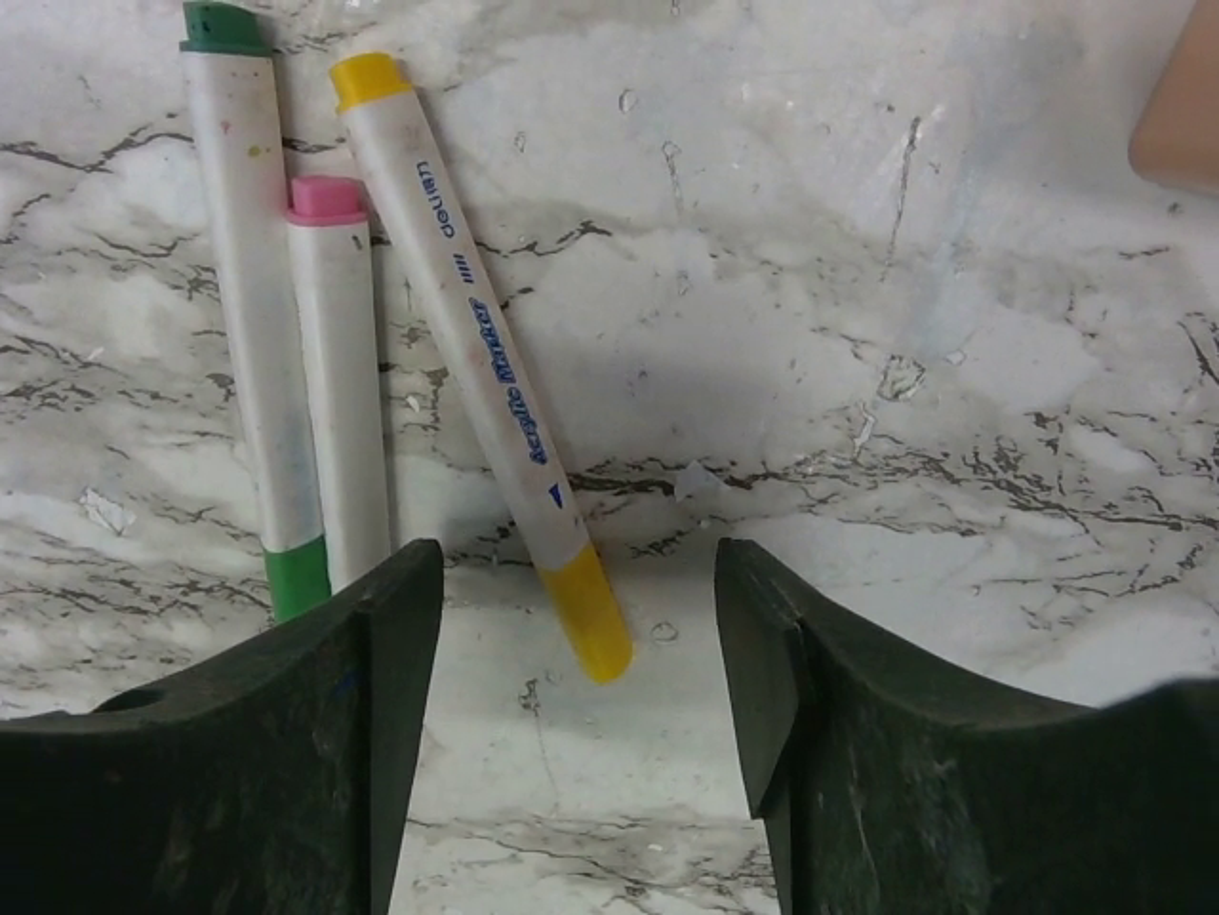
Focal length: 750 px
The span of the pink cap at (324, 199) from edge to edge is 1.0 centimeters.
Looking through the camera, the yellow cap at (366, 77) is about 11.2 centimeters away.
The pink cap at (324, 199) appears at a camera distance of 12.0 centimeters.
